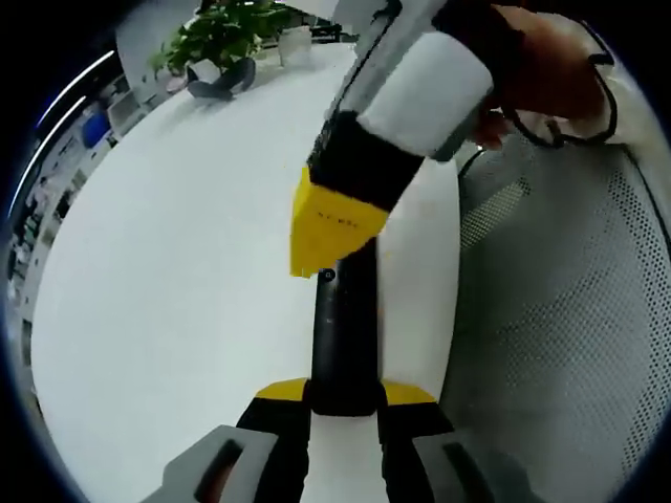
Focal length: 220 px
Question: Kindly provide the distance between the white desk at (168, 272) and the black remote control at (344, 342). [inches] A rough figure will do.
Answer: Estimated: 7 in.

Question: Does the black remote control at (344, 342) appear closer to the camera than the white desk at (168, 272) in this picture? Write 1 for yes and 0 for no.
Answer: 1

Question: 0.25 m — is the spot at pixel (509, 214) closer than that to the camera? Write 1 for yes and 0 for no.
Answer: 1

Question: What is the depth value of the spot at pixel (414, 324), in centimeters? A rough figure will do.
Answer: Its depth is about 14 cm.

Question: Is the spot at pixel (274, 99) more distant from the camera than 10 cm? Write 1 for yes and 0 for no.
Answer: 1

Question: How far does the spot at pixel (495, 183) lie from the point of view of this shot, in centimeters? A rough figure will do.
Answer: The spot at pixel (495, 183) sits about 16 cm away.

